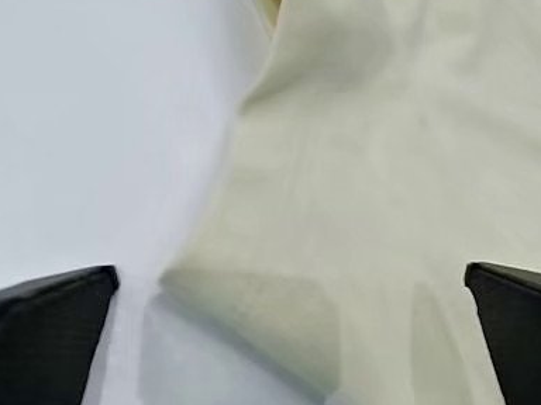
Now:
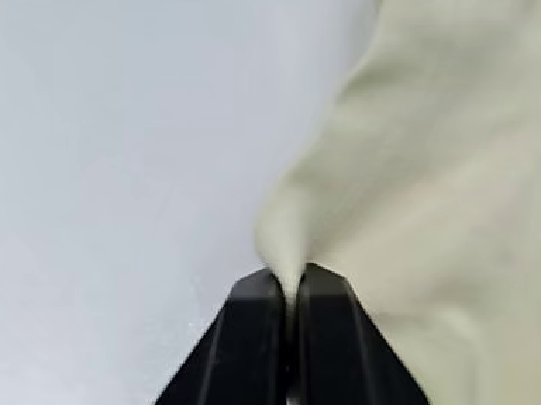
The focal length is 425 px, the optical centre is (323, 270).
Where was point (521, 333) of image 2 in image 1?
[273, 146]
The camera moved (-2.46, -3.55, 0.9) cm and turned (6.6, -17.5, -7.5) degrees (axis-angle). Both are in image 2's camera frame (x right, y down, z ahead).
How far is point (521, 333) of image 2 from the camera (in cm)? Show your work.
Same point in image 1: (273, 146)
Lens distortion: small
With the camera's turn undone = (273, 146) rotated by (-6.6, 17.5, 7.5) degrees = (417, 199)
Parallax in y = 199 - 333 = -134 px
Pixels from centre = 199 - 270 = -71 px
Depth = (focal length * move down - pixels from centre * move ahead) / parallax = (425 * (-3.55) - (-71) * 0.9) / (-134) = (-1508.75 - (-63.9)) / (-134) = -1444.85 / (-134) = 10.8 cm
